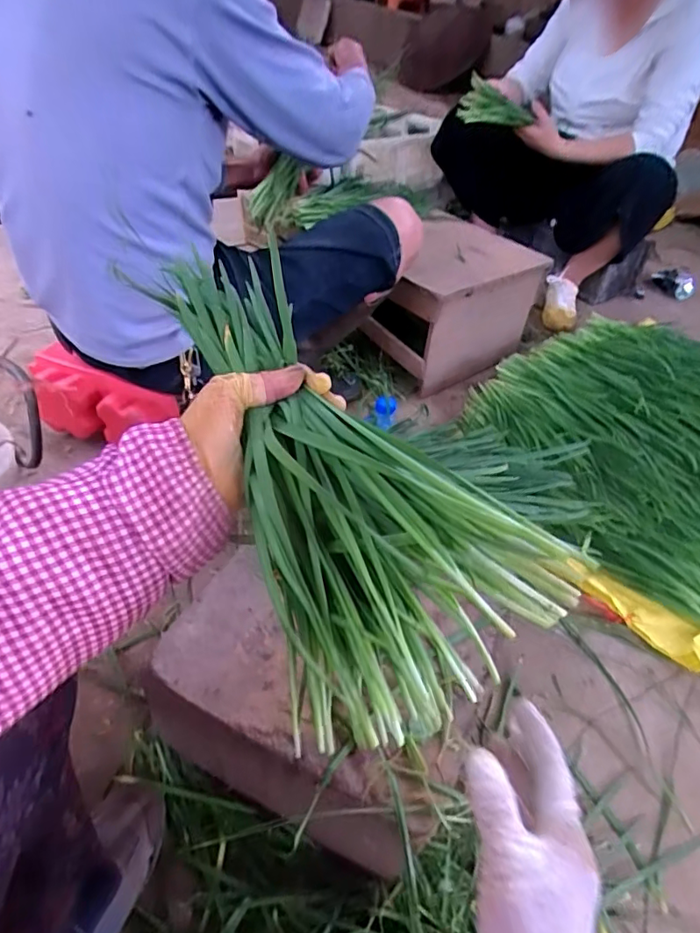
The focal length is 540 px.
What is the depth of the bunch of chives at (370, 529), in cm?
34.8
